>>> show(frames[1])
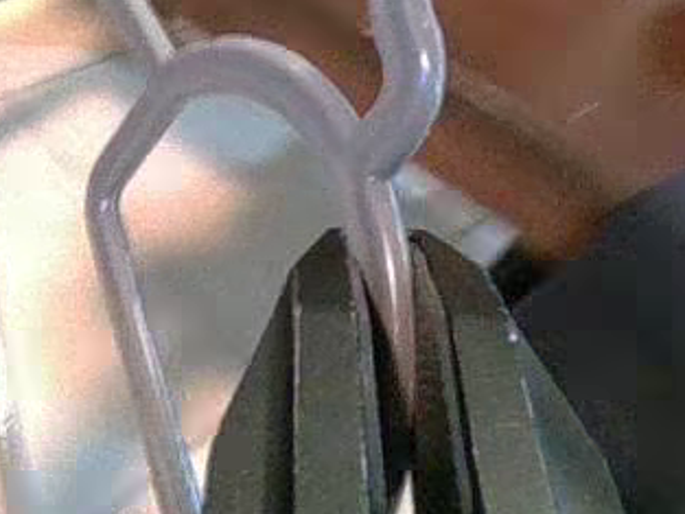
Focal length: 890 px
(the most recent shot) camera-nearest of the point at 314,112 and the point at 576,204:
point at 314,112
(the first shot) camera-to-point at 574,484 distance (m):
0.08
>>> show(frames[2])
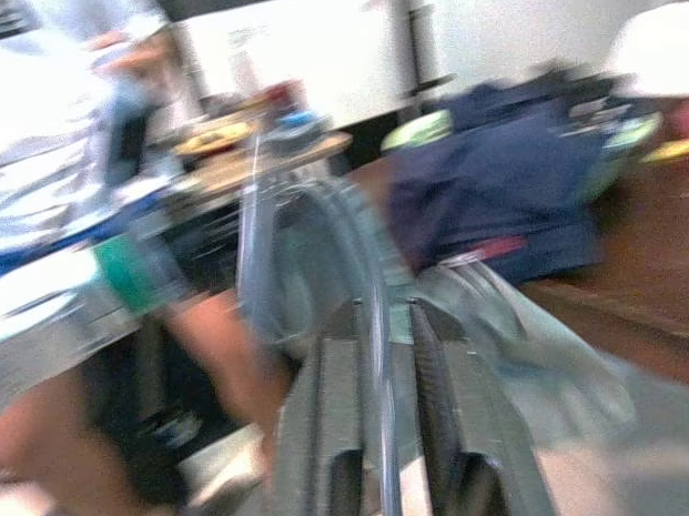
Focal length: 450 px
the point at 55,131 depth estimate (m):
0.80
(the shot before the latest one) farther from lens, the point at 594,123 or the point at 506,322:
point at 594,123
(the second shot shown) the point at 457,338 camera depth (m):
0.08
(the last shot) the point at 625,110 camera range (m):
0.50
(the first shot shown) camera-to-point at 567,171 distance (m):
0.38
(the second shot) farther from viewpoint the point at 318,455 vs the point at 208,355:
point at 208,355
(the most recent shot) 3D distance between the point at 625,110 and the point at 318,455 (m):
0.57
